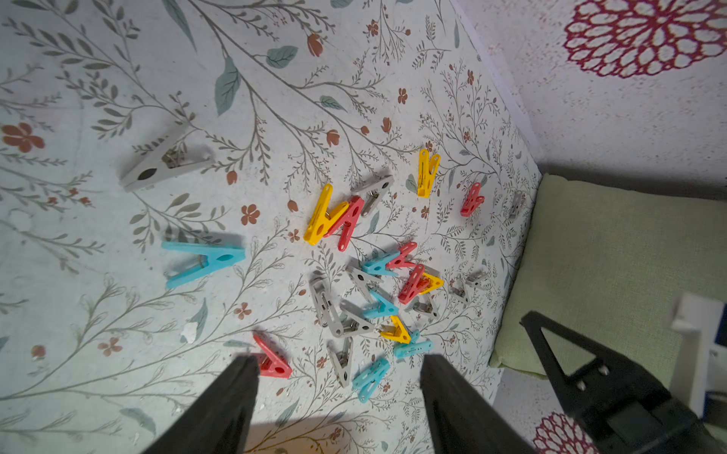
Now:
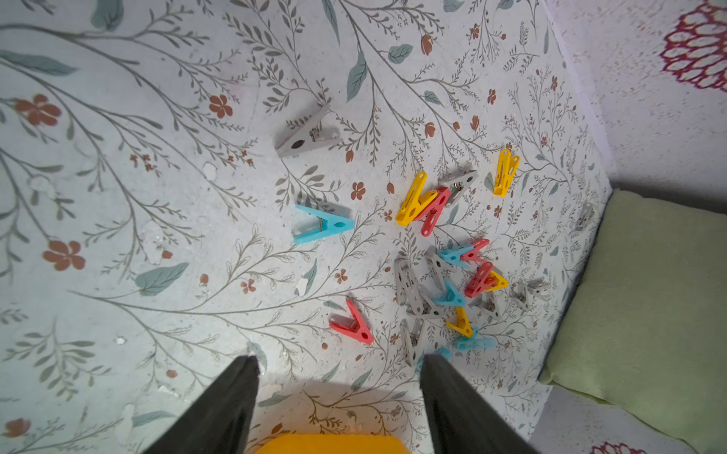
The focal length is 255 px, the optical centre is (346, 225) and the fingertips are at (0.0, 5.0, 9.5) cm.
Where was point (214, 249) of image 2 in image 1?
[48, 314]
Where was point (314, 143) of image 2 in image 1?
[174, 169]
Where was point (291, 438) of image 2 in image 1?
out of view
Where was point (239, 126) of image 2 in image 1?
[59, 159]
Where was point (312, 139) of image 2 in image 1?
[168, 165]
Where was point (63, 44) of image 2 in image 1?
out of view
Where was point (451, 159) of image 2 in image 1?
[363, 166]
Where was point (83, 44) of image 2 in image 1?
out of view
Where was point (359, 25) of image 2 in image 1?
[220, 26]
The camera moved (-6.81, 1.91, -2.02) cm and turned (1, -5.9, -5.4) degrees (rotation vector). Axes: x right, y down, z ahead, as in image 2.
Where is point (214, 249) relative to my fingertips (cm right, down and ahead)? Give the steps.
In image 1: (48, 314)
Lens distortion: small
With the camera's turn undone = (48, 314) rotated by (-1, 5.9, 5.4) degrees = (96, 285)
Shift in x = 96 - 214 = -118 px
Pixels from centre = 96 - 346 = -250 px
Depth = (focal length * move right - pixels from centre * move ahead) / shift = (255 * (-6.81) - (-250) * (-2.02)) / (-118) = (-1736.55 - 505) / (-118) = -2241.55 / (-118) = 19.0 cm
Right of the camera = (x - centre x) * depth / focal length = (214 - 346) * 19.0 / 255 = -9.8 cm
Down from the camera = (y - centre y) * depth / focal length = (249 - 225) * 19.0 / 255 = 1.8 cm
From the fingertips = (right, down, depth) - fingertips = (-9.8, 1.8, 19.0) - (0.0, 5.0, 9.5) = (-9.8, -3.2, 9.5) cm
If I closed now, would that point be between the fingertips? no
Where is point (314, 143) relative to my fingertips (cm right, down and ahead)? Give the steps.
In image 1: (174, 169)
Lens distortion: small
With the camera's turn undone = (174, 169) rotated by (-1, 5.9, 5.4) degrees = (216, 163)
Shift in x = 216 - 314 = -98 px
Pixels from centre = 216 - 346 = -130 px
Depth = (focal length * move right - pixels from centre * move ahead) / shift = (255 * (-6.81) - (-130) * (-2.02)) / (-98) = (-1736.55 - 262.6) / (-98) = -1999.15 / (-98) = 20.4 cm
Right of the camera ~ -2.6 cm
Down from the camera ~ -6.1 cm
From the fingertips = (right, down, depth) - fingertips = (-2.6, -6.1, 20.4) - (0.0, 5.0, 9.5) = (-2.6, -11.1, 10.9) cm
If I closed now, would that point be between the fingertips? no
